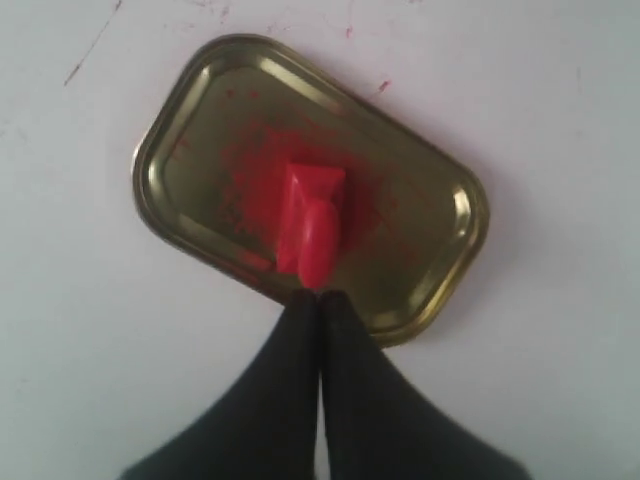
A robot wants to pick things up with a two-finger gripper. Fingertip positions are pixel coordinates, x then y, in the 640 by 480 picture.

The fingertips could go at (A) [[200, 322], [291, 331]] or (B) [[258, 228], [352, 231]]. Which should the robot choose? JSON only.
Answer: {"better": "B", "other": "misses"}

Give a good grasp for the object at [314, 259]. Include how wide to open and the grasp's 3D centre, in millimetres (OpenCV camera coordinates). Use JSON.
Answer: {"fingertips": [[255, 216], [363, 226]], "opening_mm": 39, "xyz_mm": [-3, 1, 176]}

